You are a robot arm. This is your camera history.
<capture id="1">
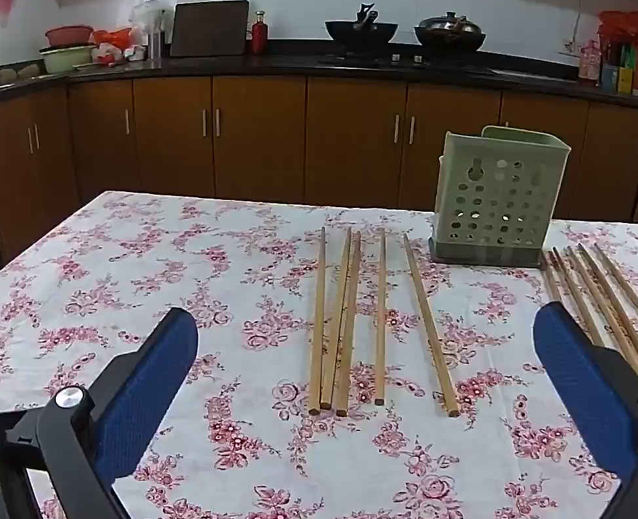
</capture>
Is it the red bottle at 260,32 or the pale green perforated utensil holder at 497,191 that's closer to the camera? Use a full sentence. Of the red bottle at 260,32 and the pale green perforated utensil holder at 497,191, the shallower in depth is the pale green perforated utensil holder.
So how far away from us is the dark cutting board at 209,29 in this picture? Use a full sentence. Seen from the camera, the dark cutting board at 209,29 lies at a depth of 177 cm.
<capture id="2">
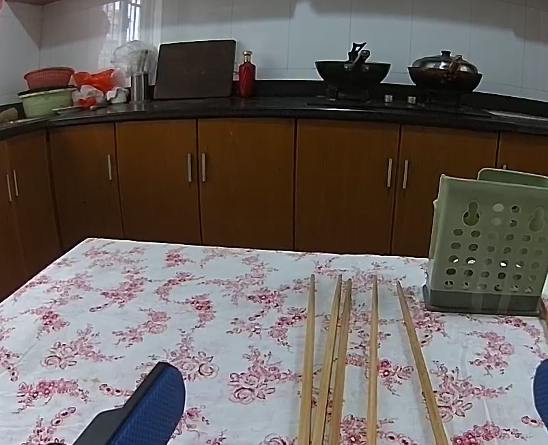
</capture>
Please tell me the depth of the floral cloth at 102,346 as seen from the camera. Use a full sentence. The floral cloth at 102,346 lies at roughly 35 cm from the camera.
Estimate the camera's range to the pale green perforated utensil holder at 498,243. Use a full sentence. The pale green perforated utensil holder at 498,243 sits 37 cm from the camera.
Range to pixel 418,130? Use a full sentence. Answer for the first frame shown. Relative to the camera, pixel 418,130 sits at a depth of 145 cm.
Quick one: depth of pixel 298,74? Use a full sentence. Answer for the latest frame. The depth of pixel 298,74 is 198 cm.
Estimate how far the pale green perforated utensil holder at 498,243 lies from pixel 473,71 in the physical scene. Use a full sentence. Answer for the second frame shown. As the crow flies, pixel 473,71 to the pale green perforated utensil holder at 498,243 is 144 cm.
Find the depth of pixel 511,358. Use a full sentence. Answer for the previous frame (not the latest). Looking through the camera, pixel 511,358 is about 29 cm away.
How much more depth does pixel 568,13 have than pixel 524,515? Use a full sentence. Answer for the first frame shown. Subtracting the depth of pixel 524,515 from that of pixel 568,13 gives 138 cm.
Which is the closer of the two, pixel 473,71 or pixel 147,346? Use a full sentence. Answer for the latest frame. Depth-wise, of pixel 473,71 and pixel 147,346, the nearer is pixel 147,346.
